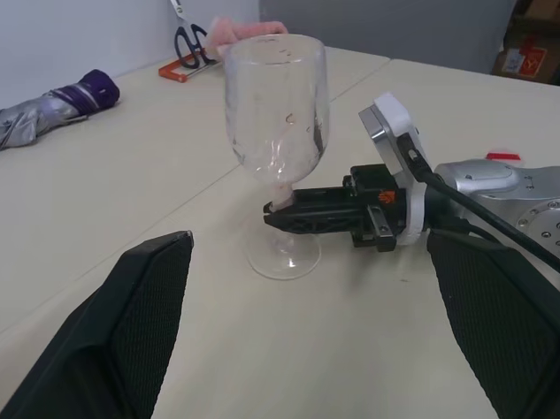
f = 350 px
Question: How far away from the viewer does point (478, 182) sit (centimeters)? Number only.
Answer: 24.5

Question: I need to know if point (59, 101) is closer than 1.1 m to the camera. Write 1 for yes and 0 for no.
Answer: 1

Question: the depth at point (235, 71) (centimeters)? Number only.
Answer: 19.5

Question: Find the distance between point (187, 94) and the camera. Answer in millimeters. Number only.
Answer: 571

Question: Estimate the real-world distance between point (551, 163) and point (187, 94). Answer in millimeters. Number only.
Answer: 513

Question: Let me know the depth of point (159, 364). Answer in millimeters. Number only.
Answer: 75

